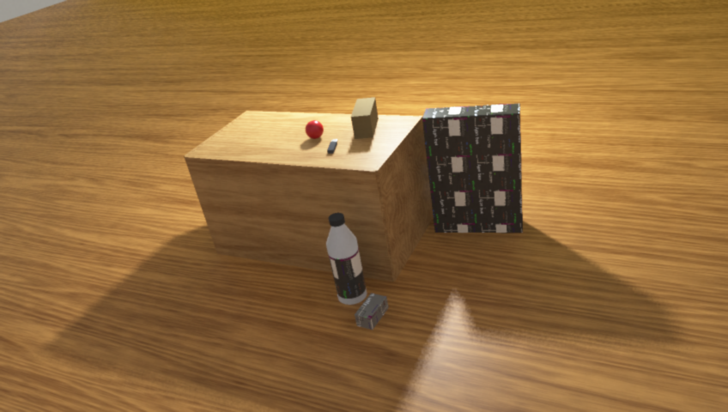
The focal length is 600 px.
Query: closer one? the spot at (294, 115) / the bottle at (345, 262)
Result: The bottle at (345, 262) is nearer the lens.
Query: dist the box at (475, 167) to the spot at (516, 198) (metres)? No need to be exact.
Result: Close to 0.1 m.
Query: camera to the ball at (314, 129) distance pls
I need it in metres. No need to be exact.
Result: That's 1.3 m.
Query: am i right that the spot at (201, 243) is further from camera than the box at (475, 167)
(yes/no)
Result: yes
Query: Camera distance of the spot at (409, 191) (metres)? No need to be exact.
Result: That's 1.3 m.
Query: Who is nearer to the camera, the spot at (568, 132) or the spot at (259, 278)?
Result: It's the spot at (259, 278).
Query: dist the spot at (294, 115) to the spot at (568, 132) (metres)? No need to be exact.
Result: I'd say 0.8 m.
